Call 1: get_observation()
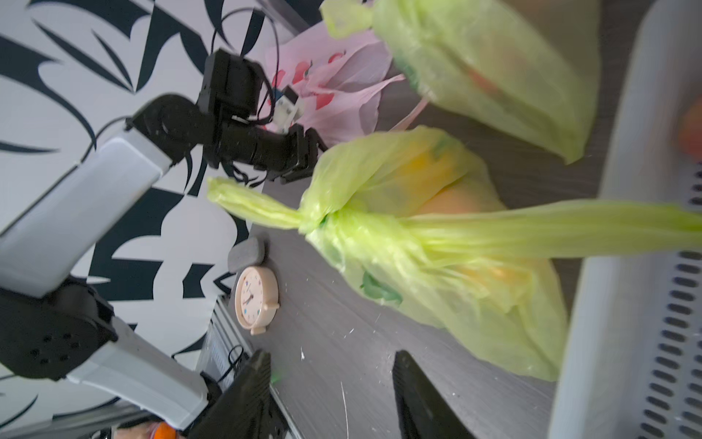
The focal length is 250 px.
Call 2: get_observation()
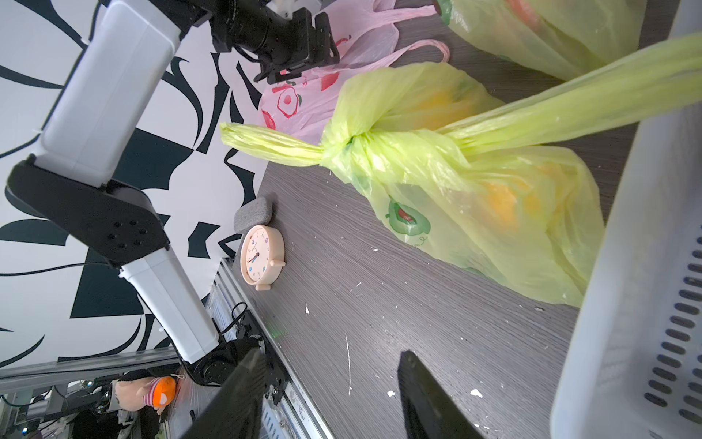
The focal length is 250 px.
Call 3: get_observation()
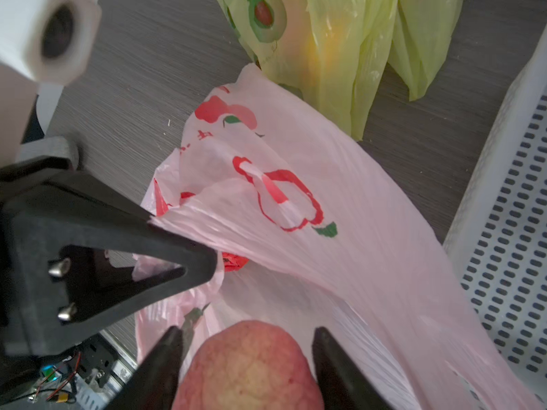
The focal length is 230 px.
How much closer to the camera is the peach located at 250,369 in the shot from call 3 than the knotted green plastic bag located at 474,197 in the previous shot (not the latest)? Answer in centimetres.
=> 8.0
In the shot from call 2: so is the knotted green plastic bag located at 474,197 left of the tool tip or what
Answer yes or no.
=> no
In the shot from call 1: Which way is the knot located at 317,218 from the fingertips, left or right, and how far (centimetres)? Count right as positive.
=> -1.8
